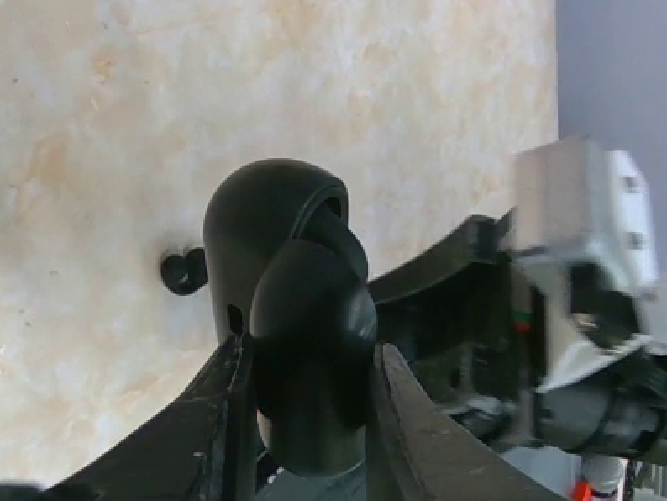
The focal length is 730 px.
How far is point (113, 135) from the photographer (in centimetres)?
30.9

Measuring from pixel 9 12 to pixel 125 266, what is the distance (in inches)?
4.48

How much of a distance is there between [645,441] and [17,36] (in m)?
0.283

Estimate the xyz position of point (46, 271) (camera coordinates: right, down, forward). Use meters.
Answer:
(-0.117, 0.008, 0.290)

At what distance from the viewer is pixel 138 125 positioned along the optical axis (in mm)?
318

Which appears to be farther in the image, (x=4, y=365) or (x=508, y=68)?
(x=508, y=68)

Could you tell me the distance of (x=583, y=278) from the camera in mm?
203

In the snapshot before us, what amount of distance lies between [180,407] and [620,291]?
5.60 inches

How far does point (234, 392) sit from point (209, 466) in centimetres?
2.8

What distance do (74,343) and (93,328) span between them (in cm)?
1.1

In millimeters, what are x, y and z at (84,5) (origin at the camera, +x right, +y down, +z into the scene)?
(-100, -98, 290)

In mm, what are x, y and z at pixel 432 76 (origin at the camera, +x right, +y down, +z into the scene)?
(70, -124, 524)

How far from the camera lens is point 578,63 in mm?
756

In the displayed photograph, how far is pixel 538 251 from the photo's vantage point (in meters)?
0.207

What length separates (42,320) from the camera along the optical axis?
0.290m

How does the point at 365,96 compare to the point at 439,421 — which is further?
the point at 365,96

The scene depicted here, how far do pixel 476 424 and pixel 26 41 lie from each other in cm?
21.6

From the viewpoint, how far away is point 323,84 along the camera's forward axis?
0.422 metres

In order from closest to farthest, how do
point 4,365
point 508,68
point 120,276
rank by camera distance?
point 4,365, point 120,276, point 508,68

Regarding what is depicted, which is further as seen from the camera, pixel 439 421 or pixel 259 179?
pixel 259 179

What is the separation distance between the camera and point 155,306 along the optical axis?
1.112 ft

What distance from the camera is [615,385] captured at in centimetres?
27.2

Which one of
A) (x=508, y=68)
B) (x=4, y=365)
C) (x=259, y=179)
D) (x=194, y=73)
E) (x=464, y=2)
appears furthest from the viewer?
(x=508, y=68)
